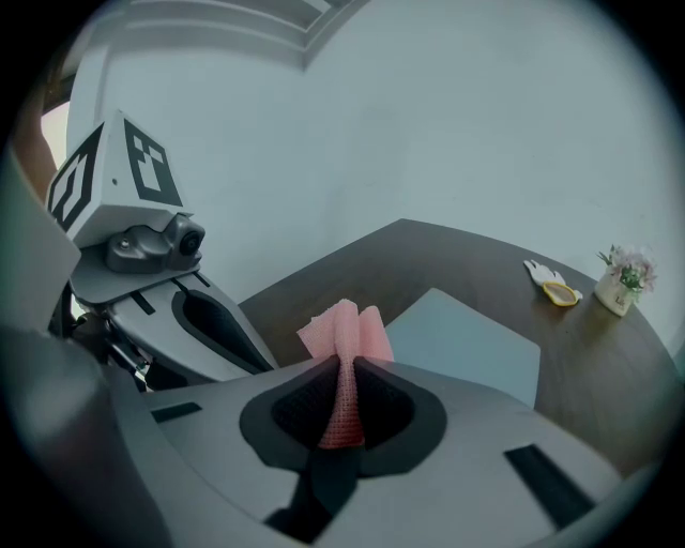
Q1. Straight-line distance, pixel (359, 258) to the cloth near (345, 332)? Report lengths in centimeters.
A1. 22.5 centimeters.

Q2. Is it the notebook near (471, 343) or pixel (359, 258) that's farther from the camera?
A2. Pixel (359, 258).

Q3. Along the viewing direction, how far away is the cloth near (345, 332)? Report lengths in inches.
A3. 4.6 inches.

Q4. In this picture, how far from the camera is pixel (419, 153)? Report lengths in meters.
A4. 0.511 meters.

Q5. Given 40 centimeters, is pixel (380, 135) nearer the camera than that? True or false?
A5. False.

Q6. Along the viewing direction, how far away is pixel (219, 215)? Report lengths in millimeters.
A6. 562 millimeters.

